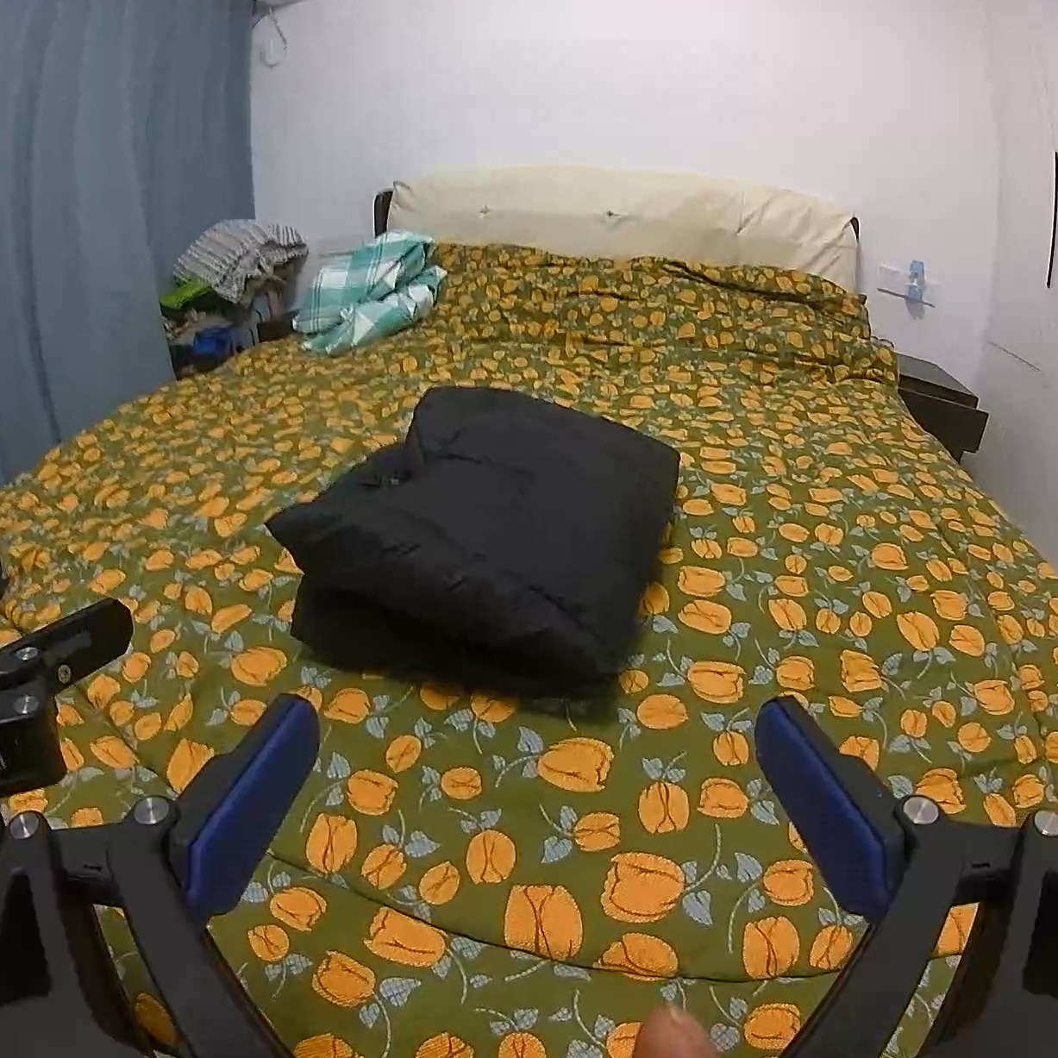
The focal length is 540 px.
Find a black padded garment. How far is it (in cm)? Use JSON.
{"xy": [494, 547], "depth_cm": 38.3}
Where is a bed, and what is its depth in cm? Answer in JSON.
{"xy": [848, 634], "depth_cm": 44.7}
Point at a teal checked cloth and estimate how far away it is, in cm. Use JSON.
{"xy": [369, 297], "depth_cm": 139.2}
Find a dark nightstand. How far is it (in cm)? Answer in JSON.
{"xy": [938, 401], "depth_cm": 117.4}
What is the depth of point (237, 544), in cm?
58.2
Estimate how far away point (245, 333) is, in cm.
185.1
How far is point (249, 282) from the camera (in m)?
1.780
